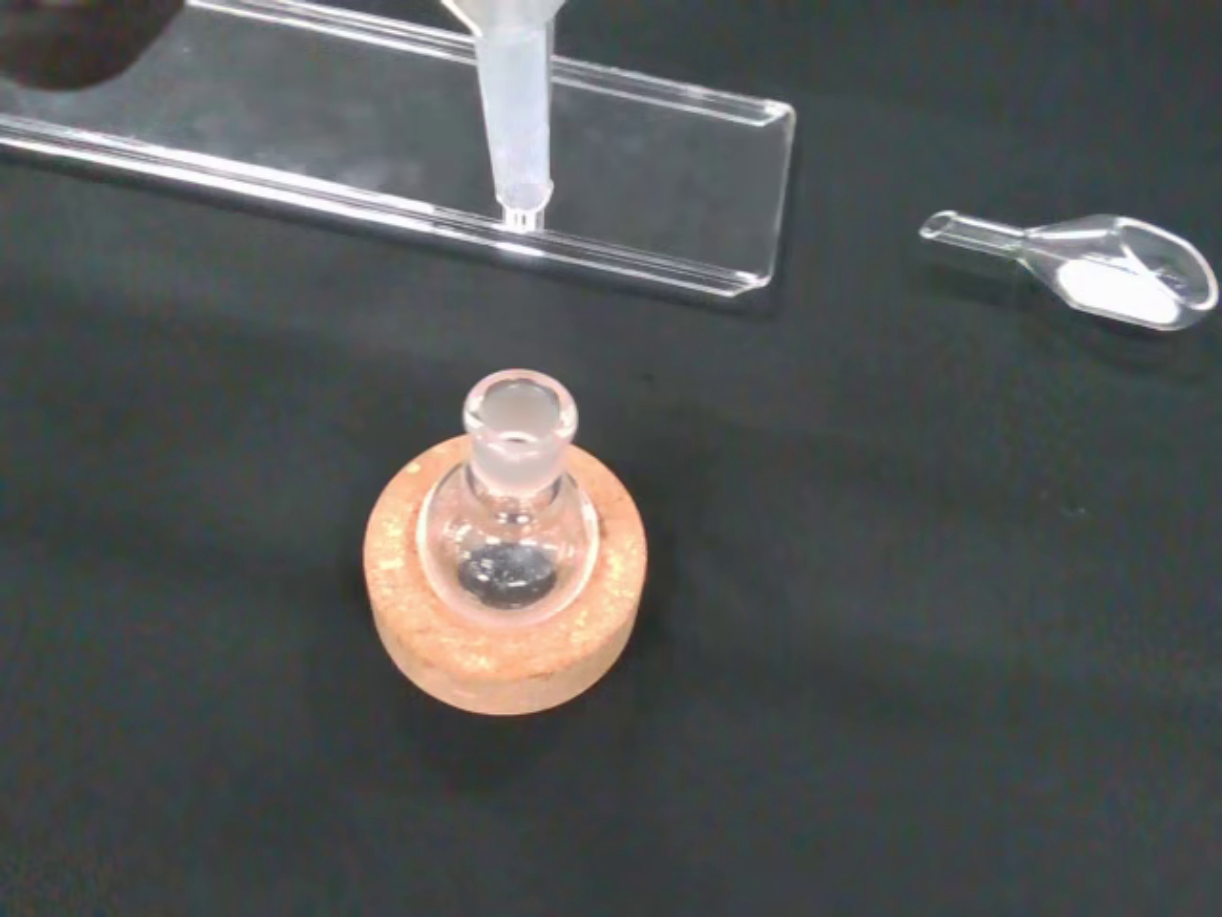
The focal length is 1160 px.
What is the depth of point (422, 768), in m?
0.31
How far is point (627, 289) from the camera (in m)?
0.41
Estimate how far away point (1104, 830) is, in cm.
32.5
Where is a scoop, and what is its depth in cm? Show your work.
Position in the image: (1089, 268)
Opposite edges: (1060, 298), (1080, 219)
Apparent size = √((1080 − 1060)² + (298 − 219)²) = 81 px
Real size ≈ 2.9 cm
Depth = focal length × real size ÷ apparent size = 1160 × 2.9 ÷ 81 = 41.5 cm
